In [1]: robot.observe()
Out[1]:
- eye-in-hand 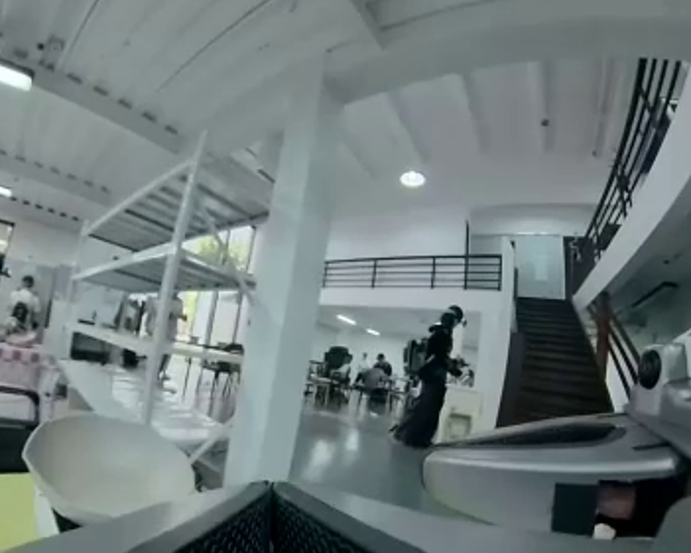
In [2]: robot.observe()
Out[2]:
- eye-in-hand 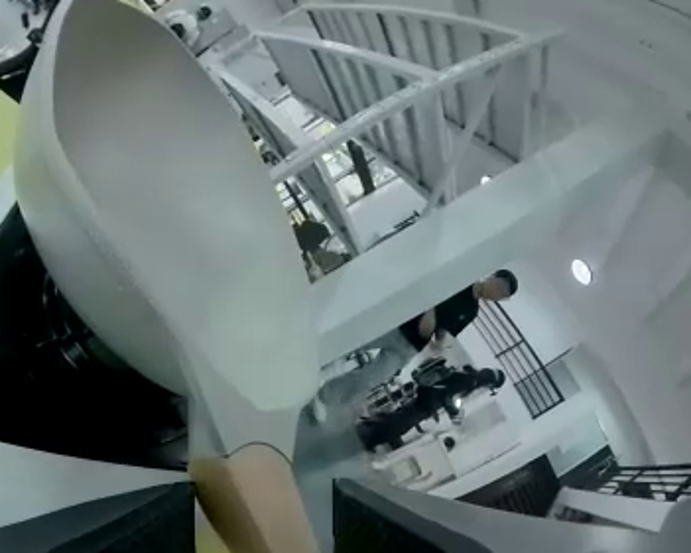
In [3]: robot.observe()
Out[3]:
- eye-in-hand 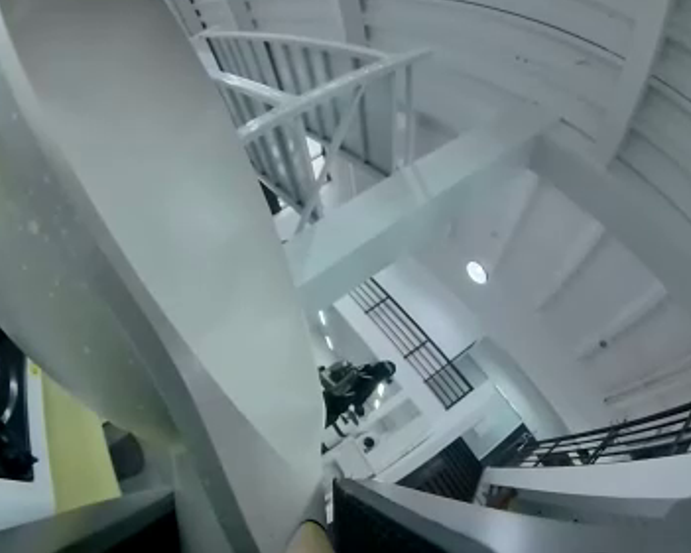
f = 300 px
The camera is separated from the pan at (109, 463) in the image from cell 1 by 0.4 m.
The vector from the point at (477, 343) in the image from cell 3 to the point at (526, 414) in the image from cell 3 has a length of 2.2 m.
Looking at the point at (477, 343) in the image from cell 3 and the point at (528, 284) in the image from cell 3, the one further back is the point at (477, 343) in the image from cell 3.
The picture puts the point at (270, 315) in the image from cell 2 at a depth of 0.3 m.
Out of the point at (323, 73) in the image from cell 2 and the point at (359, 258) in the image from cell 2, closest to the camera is the point at (359, 258) in the image from cell 2.
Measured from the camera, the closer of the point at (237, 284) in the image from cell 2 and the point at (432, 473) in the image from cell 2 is the point at (237, 284) in the image from cell 2.
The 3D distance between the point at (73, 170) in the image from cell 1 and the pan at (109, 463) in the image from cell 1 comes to 4.2 m.
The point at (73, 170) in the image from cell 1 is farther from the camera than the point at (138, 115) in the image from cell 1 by 0.7 m.
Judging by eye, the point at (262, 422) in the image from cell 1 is 1.1 m from the camera.
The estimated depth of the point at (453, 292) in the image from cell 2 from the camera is 1.2 m.
